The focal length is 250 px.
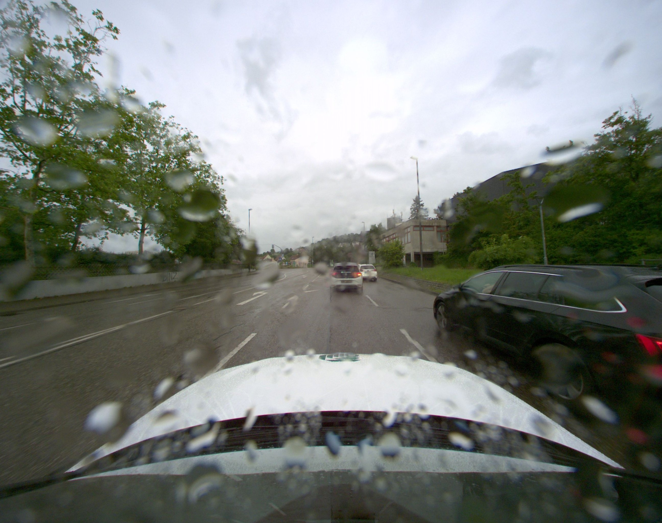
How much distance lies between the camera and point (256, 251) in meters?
39.9

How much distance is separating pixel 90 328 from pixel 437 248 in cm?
3855

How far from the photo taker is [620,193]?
592 inches

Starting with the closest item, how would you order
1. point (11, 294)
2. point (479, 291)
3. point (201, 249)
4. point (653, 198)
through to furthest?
point (479, 291) < point (11, 294) < point (653, 198) < point (201, 249)

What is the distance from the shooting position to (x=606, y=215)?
1612 cm

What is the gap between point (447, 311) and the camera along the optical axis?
531 centimetres

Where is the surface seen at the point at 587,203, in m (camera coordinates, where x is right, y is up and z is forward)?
(18.05, 4.02, 17.73)

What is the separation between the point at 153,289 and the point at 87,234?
1359 centimetres

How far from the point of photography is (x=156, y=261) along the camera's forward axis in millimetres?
24141

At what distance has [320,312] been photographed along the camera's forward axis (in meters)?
7.54

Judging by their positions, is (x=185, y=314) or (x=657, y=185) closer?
(x=185, y=314)

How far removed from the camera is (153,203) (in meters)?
17.3

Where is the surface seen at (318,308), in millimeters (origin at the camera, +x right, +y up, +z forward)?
(-564, -1584, 8252)

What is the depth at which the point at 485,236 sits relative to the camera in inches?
860

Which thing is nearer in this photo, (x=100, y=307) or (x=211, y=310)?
(x=211, y=310)

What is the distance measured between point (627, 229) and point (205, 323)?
23453 millimetres

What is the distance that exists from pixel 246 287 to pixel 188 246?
49.4 feet

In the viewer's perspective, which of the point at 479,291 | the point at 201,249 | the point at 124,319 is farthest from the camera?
the point at 201,249

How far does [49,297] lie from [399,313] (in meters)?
17.2

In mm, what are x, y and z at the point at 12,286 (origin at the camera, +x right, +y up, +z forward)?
(-14480, -1188, 11105)

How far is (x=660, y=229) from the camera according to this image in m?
14.1

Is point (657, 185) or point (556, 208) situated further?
point (556, 208)

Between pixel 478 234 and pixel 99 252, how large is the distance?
31957 mm
